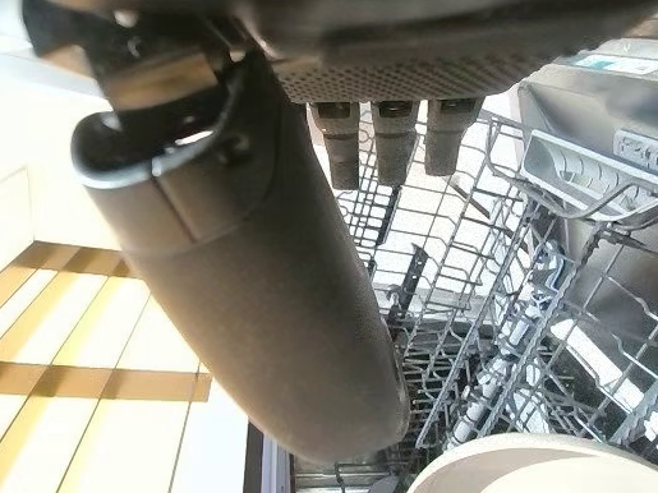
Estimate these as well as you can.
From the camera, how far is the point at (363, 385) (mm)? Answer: 76 millimetres, roughly.
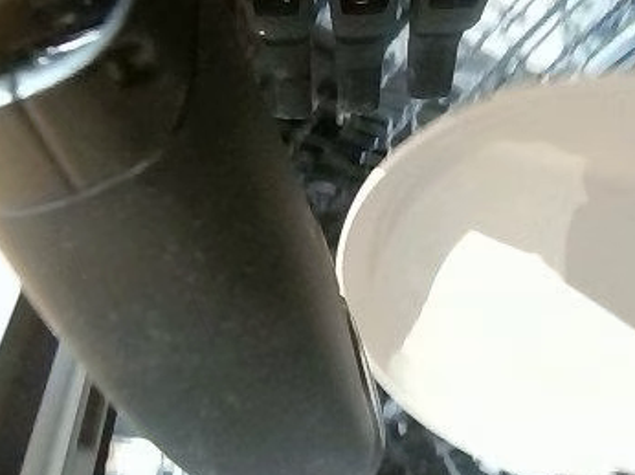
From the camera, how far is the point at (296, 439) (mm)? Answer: 82 millimetres, roughly.
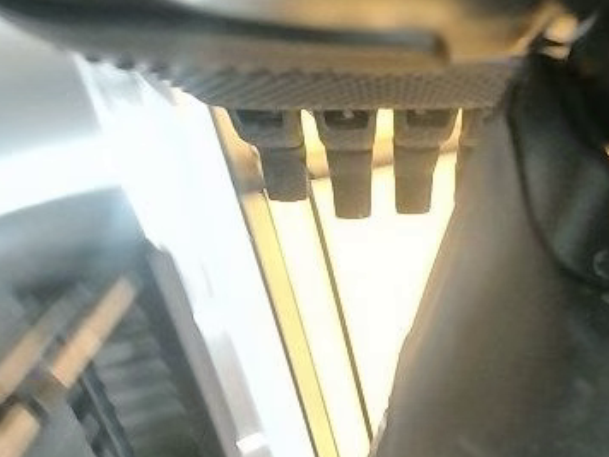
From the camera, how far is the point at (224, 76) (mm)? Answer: 77 millimetres, roughly.
